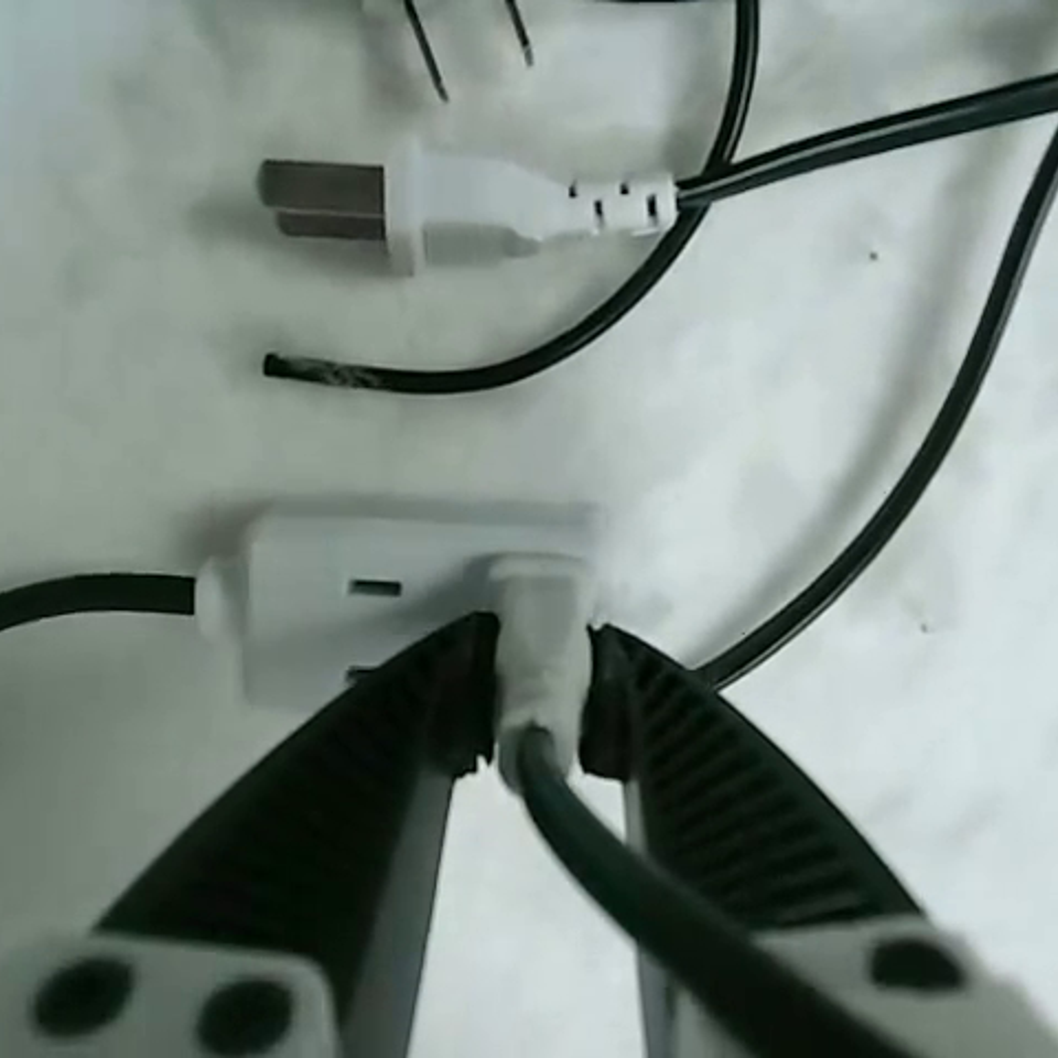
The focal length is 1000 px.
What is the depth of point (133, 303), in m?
0.144
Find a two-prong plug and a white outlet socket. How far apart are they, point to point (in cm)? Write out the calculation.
Two-prong plug: pixel (530, 640), depth ~ 12.8 cm
White outlet socket: pixel (382, 598), depth ~ 14.3 cm
Gap in the image plane ~ 2.2 cm
Depth gap = 14.3 - 12.8 = 1.5 cm
Total distance = sqrt(gap in the image plane**2 + depth gap**2) = sqrt(2.2**2 + 1.5**2) = 2.7 cm
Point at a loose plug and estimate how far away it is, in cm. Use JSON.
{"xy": [426, 203], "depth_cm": 12.5}
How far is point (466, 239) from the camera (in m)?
0.133
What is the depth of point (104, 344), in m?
0.145
